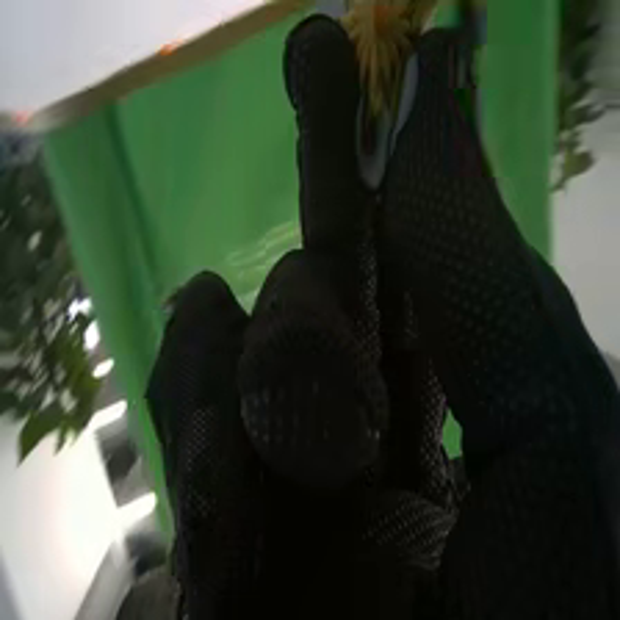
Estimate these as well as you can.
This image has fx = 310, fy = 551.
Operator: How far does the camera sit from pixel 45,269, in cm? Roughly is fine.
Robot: 250 cm.
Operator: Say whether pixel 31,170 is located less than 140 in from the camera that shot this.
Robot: Yep.
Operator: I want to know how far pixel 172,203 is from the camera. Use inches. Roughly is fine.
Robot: 52 in.
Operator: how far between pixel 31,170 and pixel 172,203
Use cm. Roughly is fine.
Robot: 200 cm.
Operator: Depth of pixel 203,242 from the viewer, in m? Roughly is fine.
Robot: 1.34 m.
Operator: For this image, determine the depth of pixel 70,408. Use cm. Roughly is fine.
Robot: 262 cm.
